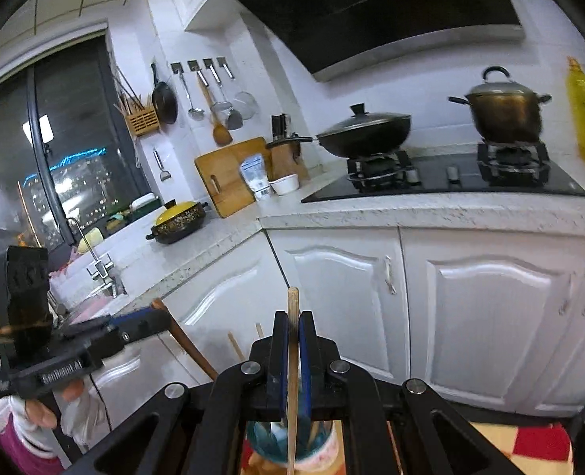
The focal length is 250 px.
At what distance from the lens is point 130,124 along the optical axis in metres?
0.88

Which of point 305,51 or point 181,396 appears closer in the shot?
point 181,396

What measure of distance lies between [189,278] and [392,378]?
2.576 ft

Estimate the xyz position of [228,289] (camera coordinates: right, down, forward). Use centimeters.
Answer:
(-19.5, 15.9, 72.3)

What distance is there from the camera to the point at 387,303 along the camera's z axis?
0.61m

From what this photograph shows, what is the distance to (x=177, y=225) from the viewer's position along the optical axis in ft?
2.95

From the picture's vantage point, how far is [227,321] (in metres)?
0.72

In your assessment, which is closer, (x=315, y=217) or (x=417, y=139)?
(x=315, y=217)

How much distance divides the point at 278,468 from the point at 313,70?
4.061ft

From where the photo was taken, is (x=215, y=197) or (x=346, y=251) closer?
(x=346, y=251)

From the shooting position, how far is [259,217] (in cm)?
76.4

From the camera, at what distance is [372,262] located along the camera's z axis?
0.58 meters

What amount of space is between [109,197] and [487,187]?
142.7 centimetres

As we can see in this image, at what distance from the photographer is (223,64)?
3.219ft

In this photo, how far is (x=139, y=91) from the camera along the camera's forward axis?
0.89 meters

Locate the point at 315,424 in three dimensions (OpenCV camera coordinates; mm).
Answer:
(30, 226, 234)

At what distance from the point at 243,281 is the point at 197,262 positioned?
0.18 meters

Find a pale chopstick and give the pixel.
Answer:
[294,372]
